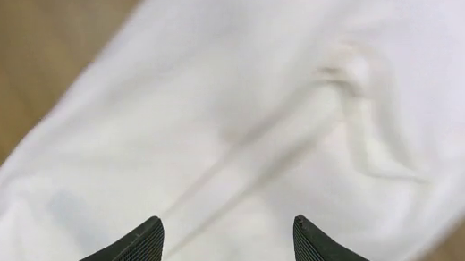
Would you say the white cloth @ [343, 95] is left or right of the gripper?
Should be right.

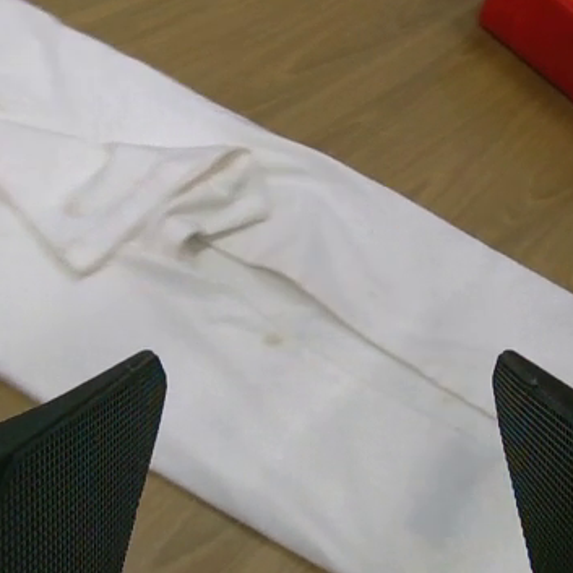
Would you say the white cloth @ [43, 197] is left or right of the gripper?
Should be left.

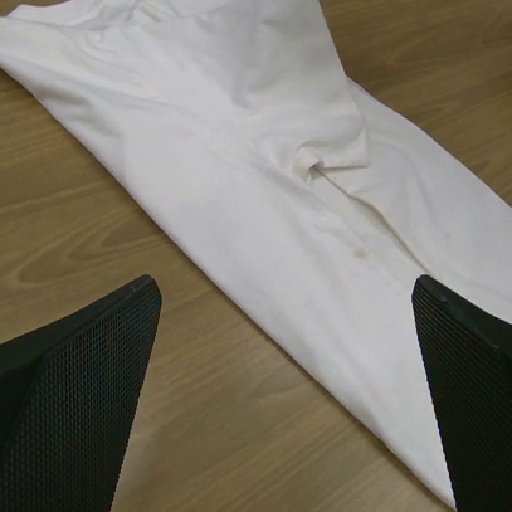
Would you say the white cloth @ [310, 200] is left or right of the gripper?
Should be right.

